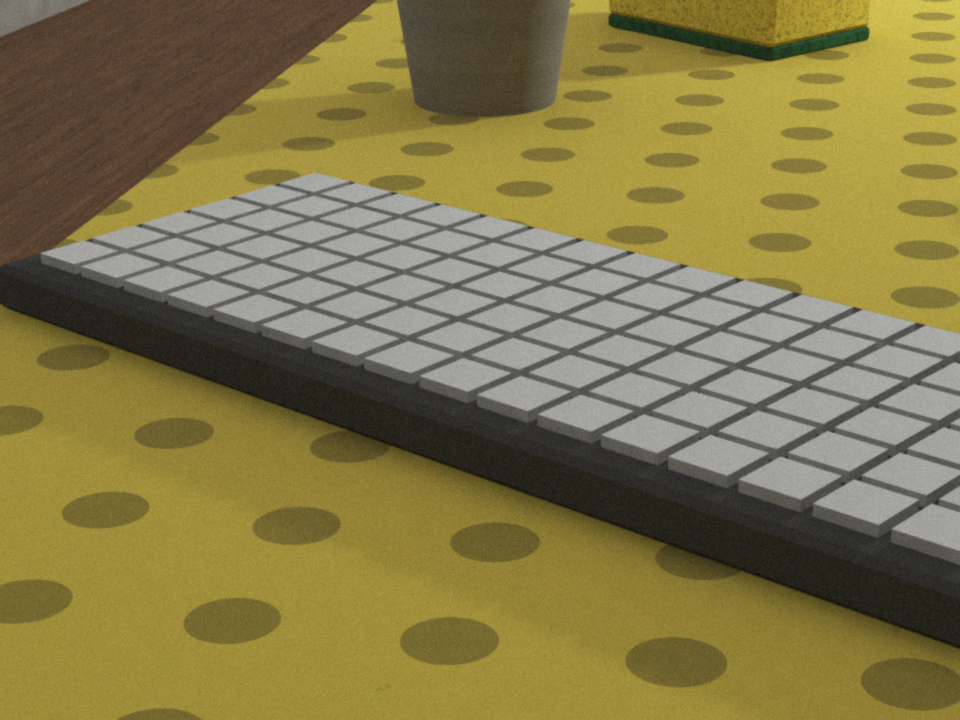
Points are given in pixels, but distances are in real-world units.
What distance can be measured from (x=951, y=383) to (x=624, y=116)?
1.098 feet

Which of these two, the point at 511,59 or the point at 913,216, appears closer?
the point at 913,216

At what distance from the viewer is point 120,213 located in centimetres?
69.5

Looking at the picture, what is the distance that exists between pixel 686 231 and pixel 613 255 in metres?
0.083

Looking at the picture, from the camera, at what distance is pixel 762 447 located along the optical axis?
0.463 metres

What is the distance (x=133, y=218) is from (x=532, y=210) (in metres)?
0.134

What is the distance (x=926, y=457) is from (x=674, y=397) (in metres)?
0.065

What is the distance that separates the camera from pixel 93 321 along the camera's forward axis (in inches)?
22.62

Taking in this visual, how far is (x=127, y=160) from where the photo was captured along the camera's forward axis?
3.703m

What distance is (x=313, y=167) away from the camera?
0.745 meters

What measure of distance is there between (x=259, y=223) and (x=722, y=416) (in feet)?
0.653

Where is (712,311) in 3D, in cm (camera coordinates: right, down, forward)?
(6.2, -1.3, 54.6)

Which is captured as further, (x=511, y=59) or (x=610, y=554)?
(x=511, y=59)

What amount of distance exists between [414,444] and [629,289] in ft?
0.322

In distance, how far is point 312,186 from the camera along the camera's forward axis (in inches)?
26.04

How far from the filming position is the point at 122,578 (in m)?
0.442

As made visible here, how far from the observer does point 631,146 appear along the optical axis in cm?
76.7

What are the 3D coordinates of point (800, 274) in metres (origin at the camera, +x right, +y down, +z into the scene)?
(0.098, -0.026, 0.626)

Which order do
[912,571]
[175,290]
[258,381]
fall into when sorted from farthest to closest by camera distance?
[175,290]
[258,381]
[912,571]

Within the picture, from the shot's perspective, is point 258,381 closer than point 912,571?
No

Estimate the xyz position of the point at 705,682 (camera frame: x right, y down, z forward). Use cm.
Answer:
(4.4, 6.2, 39.8)

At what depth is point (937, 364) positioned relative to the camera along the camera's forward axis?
0.509 metres

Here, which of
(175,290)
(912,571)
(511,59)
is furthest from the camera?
(511,59)
